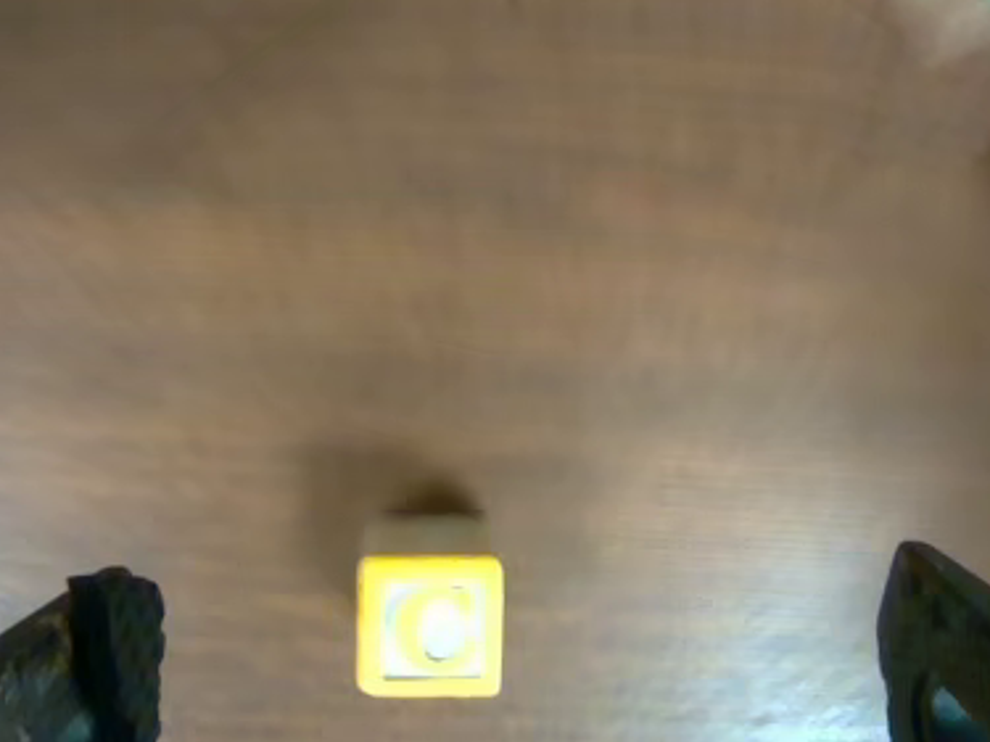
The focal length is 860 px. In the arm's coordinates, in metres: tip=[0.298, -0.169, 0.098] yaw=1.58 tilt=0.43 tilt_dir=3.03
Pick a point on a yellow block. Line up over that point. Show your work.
Yellow block: pixel (429, 598)
Where the gripper would land: (461, 438)
Error right in the picture ≈ -0.006 m
Error up in the picture ≈ -0.027 m
Picture right, in the arm's axes = (cos(yaw), sin(yaw)) = (cos(1.58), sin(1.58)) = (-0.009, 1.000)
Picture up, in the arm's axes = (-sin(yaw), cos(yaw)) = (-1.000, -0.009)
Move = error right × picture right + error up × picture up = -0.006 × (-0.009, 1.000) + (-0.027) × (-1.000, -0.009) = (0.027, -0.006) m
Goal = tip + move = (0.298, -0.169) + (0.027, -0.006) = (0.325, -0.175) m
Length of the move = √(0.027² + (-0.006)²) = 0.028 m
Lined up before moving (within 0.02 m)? 0.028 ≥ 0.02, so no
